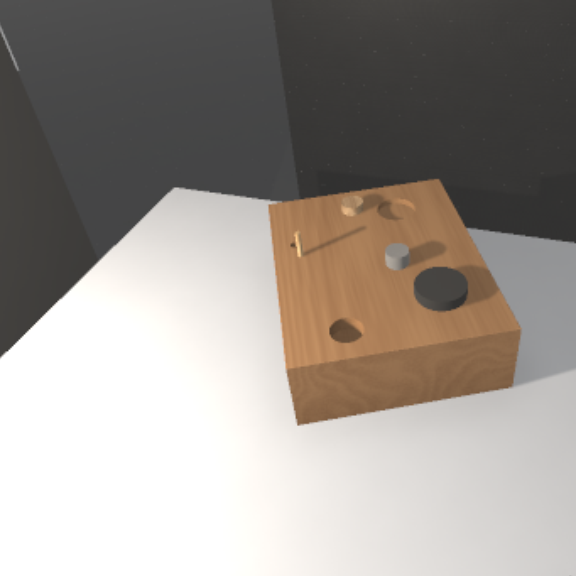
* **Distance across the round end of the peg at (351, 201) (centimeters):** 2.1
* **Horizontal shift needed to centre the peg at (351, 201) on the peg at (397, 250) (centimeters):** 9.1
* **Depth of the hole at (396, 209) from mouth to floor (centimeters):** 0.6
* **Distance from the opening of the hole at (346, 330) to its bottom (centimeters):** 1.2
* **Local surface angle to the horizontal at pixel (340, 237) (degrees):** 0
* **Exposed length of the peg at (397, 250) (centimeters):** 1.3
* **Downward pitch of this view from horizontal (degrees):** 41
